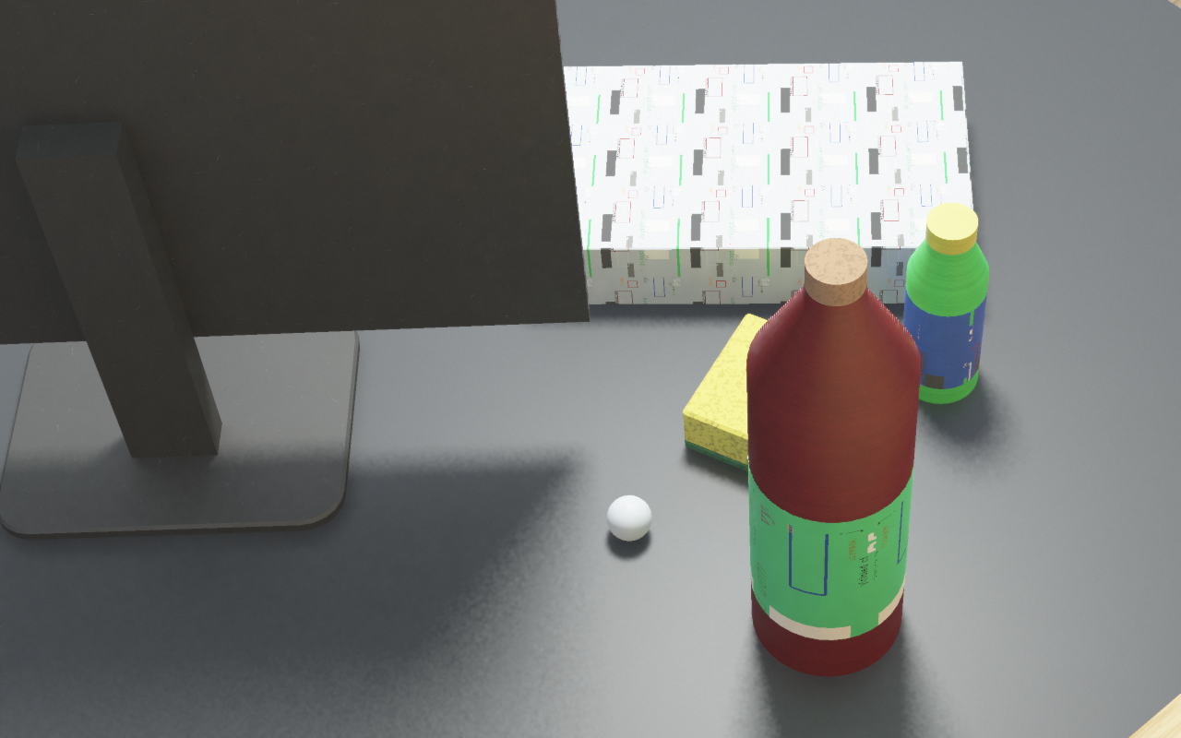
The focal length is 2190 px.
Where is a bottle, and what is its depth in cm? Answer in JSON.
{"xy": [830, 468], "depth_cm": 110.5}
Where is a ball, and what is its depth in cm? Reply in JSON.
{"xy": [629, 517], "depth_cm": 131.1}
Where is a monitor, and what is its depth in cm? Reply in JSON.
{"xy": [256, 230], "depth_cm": 125.7}
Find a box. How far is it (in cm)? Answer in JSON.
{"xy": [758, 173], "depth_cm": 143.9}
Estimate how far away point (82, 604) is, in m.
1.330
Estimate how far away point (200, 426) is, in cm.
135.9
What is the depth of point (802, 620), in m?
1.222
